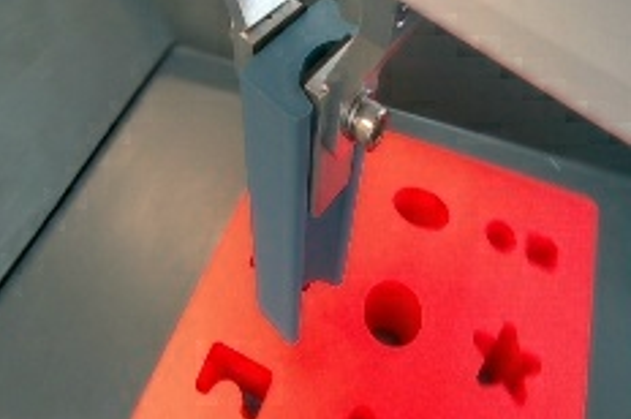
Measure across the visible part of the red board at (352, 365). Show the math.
Actual size ≈ 24.2 cm
Edges: (165, 354), (586, 379)
Size in pixels = √((586 - 165)² + (379 - 354)²) = 422 px
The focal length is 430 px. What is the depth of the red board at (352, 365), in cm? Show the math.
Depth = focal length · actual size / size in pixels = 430 · 24.2 / 422 = 24.7 cm
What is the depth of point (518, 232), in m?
0.279
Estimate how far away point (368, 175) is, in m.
0.312
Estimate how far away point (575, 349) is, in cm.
24.1
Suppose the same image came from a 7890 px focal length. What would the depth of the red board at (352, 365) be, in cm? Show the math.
Depth = focal length · actual size / size in pixels = 7890 · 24.2 / 422 = 452.5 cm
